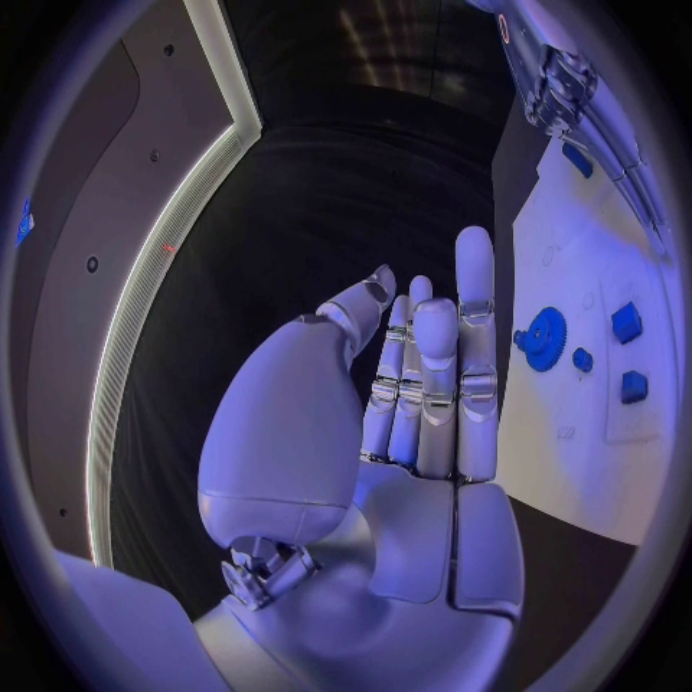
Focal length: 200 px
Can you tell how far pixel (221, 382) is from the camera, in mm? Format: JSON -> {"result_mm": 719}
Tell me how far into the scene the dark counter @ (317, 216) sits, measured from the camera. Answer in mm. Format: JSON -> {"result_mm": 866}
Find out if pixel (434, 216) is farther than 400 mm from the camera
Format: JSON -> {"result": true}
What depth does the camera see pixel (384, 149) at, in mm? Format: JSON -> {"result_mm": 968}
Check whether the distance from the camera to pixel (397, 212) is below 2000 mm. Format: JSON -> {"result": true}
